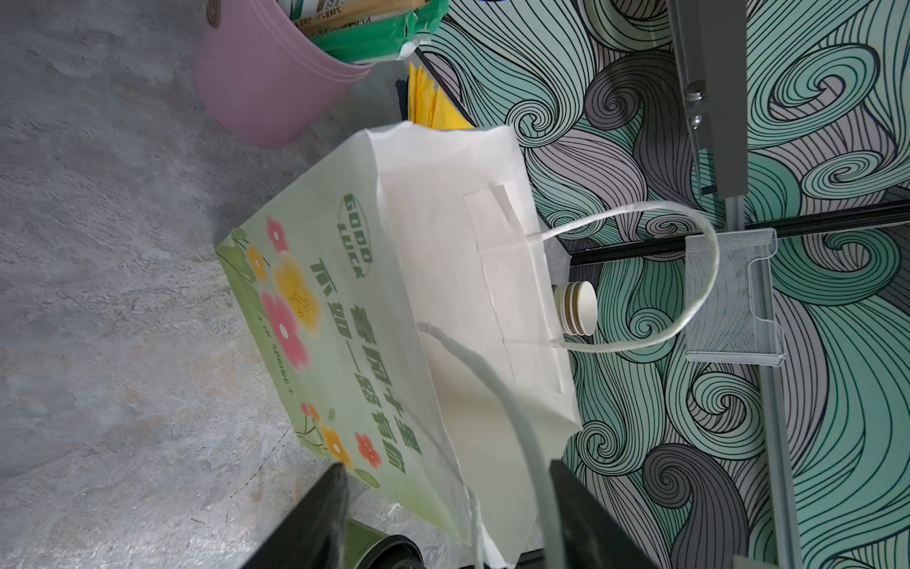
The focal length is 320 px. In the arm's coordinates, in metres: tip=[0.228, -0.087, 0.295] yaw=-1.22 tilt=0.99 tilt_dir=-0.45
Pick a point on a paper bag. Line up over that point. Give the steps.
Paper bag: at (390, 242)
Spot straight below the gripper: (207, 391)
Error right in the picture ≈ 0.000 m
Error up in the picture ≈ 0.073 m
Picture right, in the arm's axes = (cos(yaw), sin(yaw)) = (cos(-1.22), sin(-1.22)) = (0.344, -0.939)
Picture up, in the arm's axes = (-sin(yaw), cos(yaw)) = (0.939, 0.344)
Move = error right × picture right + error up × picture up = 0.000 × (0.344, -0.939) + 0.073 × (0.939, 0.344) = (0.069, 0.025) m
Goal = tip + move = (0.228, -0.087) + (0.069, 0.025) = (0.297, -0.062) m
Distance to move = √(0.069² + 0.025²) = 0.073 m
Already lined up (within 0.02 m)? 0.073 ≥ 0.02, so no
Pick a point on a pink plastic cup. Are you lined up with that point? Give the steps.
Pink plastic cup: at (270, 81)
Spot straight below the gripper: (207, 391)
Error right in the picture ≈ 0.000 m
Error up in the picture ≈ 0.231 m
Picture right, in the arm's axes = (cos(yaw), sin(yaw)) = (cos(-1.22), sin(-1.22)) = (0.344, -0.939)
Picture up, in the arm's axes = (-sin(yaw), cos(yaw)) = (0.939, 0.344)
Move = error right × picture right + error up × picture up = 0.000 × (0.344, -0.939) + 0.231 × (0.939, 0.344) = (0.217, 0.079) m
Goal = tip + move = (0.228, -0.087) + (0.217, 0.079) = (0.445, -0.008) m
Distance to move = √(0.217² + 0.079²) = 0.231 m
Lined up (within 0.02 m)? 0.231 ≥ 0.02, so no
